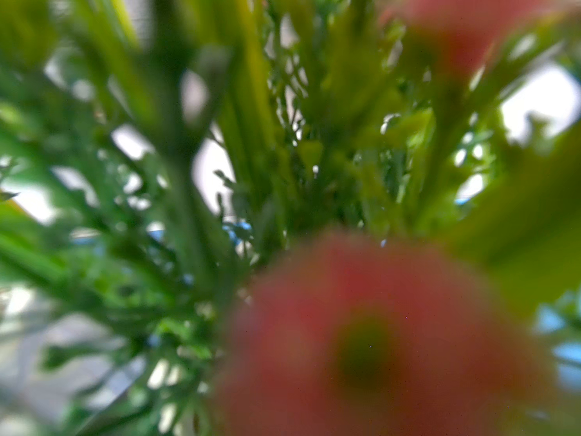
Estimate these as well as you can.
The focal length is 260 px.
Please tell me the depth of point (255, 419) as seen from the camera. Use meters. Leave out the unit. 0.040
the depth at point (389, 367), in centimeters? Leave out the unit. 4.1
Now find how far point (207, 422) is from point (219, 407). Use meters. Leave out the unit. 0.007
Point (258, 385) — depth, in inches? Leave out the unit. 1.7
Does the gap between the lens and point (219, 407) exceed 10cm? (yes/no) no
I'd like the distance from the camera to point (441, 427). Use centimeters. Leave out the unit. 3.8
